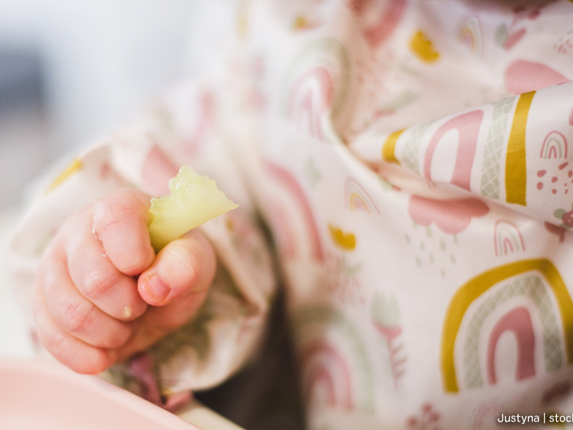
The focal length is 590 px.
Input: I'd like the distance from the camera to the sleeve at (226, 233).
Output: Approx. 0.194 metres
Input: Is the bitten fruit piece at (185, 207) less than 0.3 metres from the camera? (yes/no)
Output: Yes
